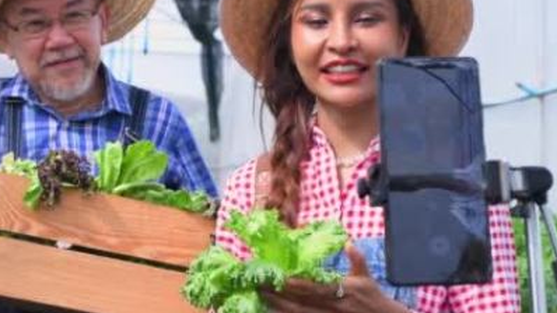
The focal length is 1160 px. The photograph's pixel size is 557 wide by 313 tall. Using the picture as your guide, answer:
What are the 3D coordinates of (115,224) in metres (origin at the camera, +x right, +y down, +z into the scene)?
(-0.35, 0.15, 2.48)

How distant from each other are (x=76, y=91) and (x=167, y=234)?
0.48m

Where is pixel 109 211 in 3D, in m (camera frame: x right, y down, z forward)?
(-0.36, 0.12, 2.48)

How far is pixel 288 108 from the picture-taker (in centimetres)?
215

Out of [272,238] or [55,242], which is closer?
[272,238]

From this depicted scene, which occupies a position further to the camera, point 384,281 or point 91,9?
point 91,9

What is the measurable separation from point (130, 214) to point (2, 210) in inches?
10.8

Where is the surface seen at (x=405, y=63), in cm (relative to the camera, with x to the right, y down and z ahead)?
(15, -11, 138)

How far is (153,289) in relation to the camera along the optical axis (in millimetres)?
2442

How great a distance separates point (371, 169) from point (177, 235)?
1187mm

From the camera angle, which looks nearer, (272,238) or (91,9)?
(272,238)

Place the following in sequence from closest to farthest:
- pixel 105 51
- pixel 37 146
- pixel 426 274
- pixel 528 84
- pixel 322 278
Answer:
pixel 426 274 → pixel 322 278 → pixel 37 146 → pixel 528 84 → pixel 105 51

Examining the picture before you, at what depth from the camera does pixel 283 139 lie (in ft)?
6.88

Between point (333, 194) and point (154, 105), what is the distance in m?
1.03

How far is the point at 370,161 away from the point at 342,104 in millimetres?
113

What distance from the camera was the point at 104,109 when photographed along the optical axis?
285 cm

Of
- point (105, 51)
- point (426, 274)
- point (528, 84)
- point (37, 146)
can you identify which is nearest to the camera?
point (426, 274)

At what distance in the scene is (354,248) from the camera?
5.72 ft

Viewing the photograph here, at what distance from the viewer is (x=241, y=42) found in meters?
2.40

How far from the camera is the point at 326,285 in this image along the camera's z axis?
5.48 ft

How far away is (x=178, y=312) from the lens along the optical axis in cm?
245

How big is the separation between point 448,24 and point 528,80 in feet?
20.1

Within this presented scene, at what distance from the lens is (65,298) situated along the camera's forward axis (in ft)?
7.89
